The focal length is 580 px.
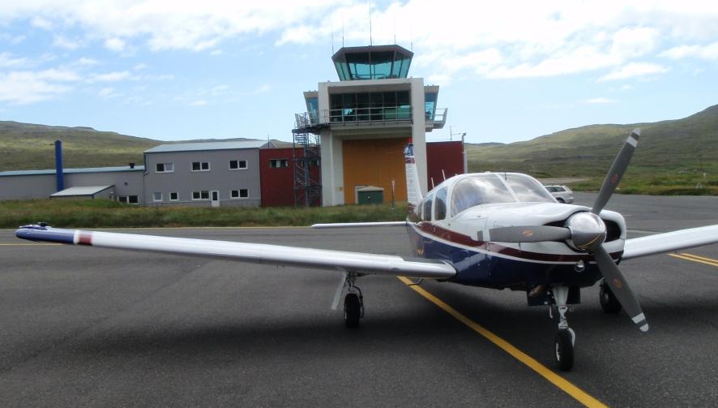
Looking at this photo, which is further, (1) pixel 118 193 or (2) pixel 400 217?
(1) pixel 118 193

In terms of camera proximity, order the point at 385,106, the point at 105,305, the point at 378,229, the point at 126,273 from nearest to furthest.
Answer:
the point at 105,305 → the point at 126,273 → the point at 378,229 → the point at 385,106

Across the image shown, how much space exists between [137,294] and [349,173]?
36.1 metres

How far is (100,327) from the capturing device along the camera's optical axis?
7988 millimetres

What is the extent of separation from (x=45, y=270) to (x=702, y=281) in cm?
1363

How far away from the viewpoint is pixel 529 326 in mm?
7373

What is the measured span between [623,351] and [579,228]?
1.65 m

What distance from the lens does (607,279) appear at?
564 centimetres

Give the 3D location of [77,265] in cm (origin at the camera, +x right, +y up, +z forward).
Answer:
(-684, -149, 1434)

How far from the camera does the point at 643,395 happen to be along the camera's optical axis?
4.80 m

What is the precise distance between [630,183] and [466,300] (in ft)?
223

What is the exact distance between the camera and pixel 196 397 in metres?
5.14

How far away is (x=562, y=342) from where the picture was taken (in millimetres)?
5528

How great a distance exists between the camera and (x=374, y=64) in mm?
42956

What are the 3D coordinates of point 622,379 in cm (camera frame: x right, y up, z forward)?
(238, -158, 523)

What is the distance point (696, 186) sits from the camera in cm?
5369

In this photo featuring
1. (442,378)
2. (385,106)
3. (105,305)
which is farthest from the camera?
(385,106)

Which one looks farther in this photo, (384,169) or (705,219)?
(384,169)

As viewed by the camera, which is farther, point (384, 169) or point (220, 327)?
point (384, 169)

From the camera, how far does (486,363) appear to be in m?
5.86

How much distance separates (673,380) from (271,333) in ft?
14.8

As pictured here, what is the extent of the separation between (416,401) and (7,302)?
8020 mm

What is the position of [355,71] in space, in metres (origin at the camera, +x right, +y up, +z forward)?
(-0.26, 9.73, 43.05)
